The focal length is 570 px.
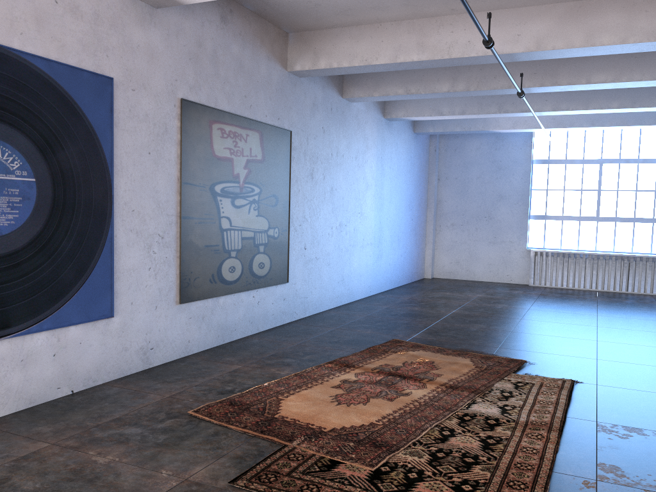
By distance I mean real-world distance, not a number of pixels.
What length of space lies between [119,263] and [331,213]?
449 centimetres

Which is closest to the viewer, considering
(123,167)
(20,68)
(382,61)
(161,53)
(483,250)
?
(20,68)

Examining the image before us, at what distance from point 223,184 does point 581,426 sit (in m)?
4.43

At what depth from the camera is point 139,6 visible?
205 inches

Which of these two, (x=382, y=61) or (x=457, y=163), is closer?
(x=382, y=61)

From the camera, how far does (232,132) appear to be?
21.7ft

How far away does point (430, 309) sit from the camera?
959cm

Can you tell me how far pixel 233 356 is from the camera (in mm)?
6133

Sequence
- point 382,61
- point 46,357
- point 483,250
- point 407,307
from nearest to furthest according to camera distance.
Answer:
point 46,357
point 382,61
point 407,307
point 483,250

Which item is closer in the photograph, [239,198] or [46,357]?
[46,357]

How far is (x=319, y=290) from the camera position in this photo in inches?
353

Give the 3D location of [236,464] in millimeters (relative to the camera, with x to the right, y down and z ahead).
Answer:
(-716, 1281, 3522)

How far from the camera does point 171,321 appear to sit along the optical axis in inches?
230

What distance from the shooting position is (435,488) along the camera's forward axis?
3.25 metres

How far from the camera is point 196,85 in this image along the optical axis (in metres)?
5.99

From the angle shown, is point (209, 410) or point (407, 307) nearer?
point (209, 410)

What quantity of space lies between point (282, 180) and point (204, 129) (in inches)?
68.1

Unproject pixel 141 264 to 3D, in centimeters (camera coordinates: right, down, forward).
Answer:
(-201, 6, 542)

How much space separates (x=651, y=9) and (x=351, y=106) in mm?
4892

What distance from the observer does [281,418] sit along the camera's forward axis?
427 centimetres

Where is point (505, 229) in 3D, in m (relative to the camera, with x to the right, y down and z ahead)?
(3.73, -0.70, 13.85)

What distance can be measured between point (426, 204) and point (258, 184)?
25.3 feet

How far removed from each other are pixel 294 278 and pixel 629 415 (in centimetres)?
482
